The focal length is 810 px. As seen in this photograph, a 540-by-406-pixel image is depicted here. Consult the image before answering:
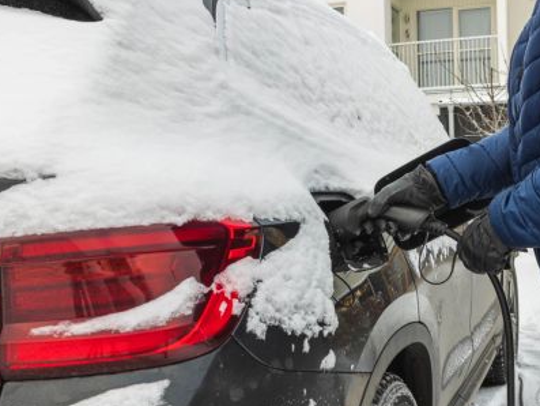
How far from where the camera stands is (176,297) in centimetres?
127

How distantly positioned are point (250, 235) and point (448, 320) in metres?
1.47

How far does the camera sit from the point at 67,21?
5.18 ft

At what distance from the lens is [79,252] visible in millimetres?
1256

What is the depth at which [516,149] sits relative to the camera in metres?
1.83

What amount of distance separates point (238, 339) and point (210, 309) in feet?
0.22

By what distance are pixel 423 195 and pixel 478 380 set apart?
1902mm

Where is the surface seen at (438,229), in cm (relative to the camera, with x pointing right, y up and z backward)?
(41, -6, -192)

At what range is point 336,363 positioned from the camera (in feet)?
5.15

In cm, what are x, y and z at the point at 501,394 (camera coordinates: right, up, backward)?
(139, -116, -474)

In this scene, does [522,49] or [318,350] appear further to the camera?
[522,49]

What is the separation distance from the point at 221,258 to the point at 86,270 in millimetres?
206

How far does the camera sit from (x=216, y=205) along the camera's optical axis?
1349 millimetres

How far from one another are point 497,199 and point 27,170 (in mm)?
950

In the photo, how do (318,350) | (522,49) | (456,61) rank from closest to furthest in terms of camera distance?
(318,350) < (522,49) < (456,61)

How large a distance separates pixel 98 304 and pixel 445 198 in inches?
39.1

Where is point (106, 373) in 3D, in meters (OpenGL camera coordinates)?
(-0.23, -0.25, -1.24)

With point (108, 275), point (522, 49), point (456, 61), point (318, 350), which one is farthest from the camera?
point (456, 61)

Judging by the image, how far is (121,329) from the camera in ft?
4.10

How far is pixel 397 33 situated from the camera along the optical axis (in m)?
21.1

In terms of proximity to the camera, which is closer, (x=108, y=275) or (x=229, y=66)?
(x=108, y=275)

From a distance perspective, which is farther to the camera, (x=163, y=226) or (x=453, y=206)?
(x=453, y=206)

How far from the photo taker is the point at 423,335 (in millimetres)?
2227
